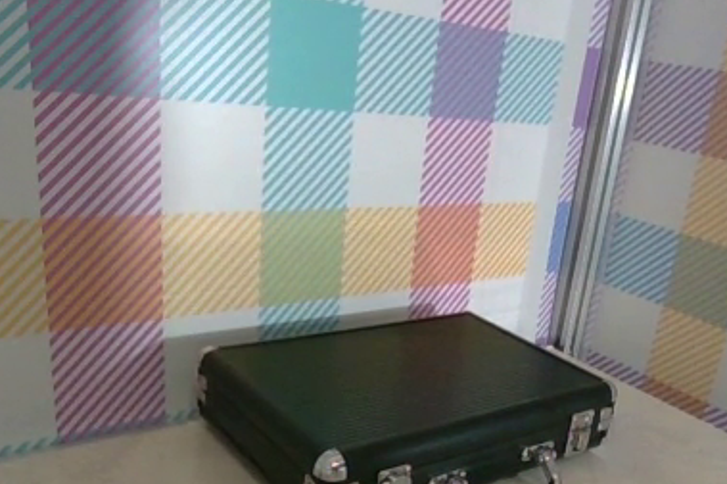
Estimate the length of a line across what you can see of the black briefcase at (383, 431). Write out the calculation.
Actual size ≈ 30.8 cm
Endpoints: (242, 451), (612, 401)
Apparent size = √((612 − 242)² + (451 − 401)²) = 373 px
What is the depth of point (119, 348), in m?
0.609
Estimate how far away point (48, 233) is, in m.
0.544
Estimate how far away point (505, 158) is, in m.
0.822
